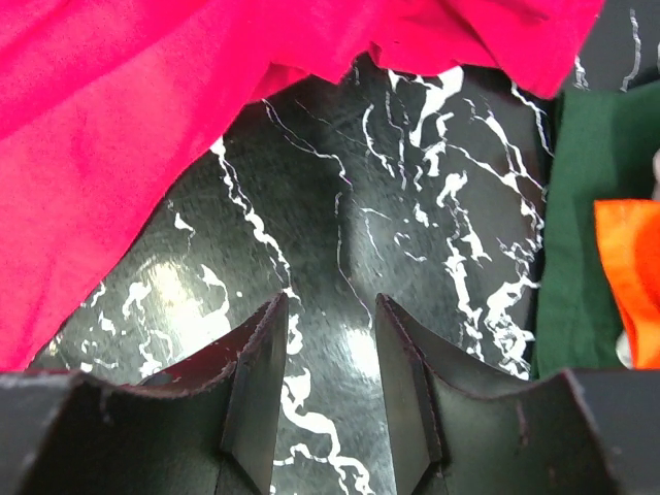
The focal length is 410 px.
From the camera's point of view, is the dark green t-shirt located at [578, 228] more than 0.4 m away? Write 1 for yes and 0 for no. 0
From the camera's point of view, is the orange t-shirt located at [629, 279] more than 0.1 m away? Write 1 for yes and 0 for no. 1
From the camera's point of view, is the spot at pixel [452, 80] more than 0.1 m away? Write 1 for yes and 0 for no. 1
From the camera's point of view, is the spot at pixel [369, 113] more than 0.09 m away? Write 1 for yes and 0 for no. 1
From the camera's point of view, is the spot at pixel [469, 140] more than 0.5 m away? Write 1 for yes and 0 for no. 0
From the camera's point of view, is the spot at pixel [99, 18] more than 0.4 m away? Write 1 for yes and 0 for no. 0
